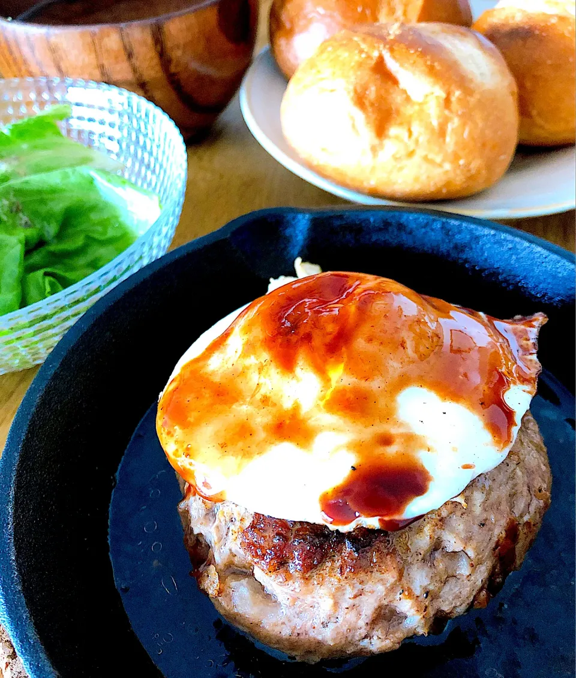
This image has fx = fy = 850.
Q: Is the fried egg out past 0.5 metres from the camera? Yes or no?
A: no
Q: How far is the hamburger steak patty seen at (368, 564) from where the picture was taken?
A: around 0.216 metres
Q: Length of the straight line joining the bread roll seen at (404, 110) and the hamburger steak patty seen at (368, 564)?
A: around 0.178 metres
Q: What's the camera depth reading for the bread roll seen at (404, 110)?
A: around 0.319 metres
